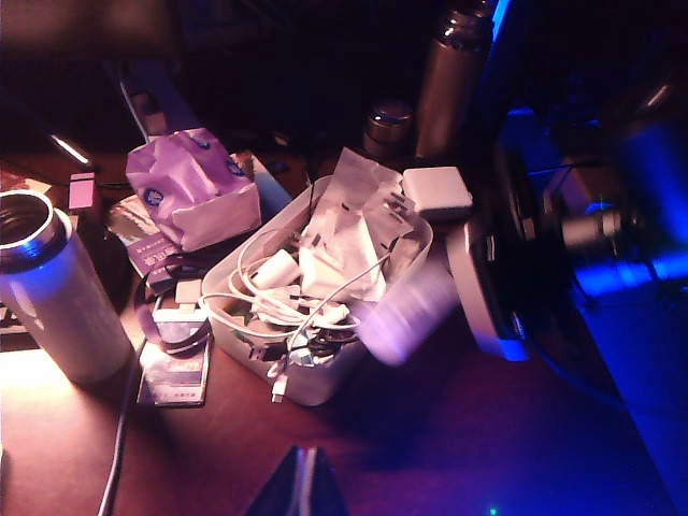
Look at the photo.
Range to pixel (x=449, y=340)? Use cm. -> about 54.3 cm
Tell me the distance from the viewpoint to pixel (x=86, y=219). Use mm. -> about 552 mm
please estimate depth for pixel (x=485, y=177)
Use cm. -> about 71.5 cm
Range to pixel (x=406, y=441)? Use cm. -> about 46.8 cm
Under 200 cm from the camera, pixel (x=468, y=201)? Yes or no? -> yes
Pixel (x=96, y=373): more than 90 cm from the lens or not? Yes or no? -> no
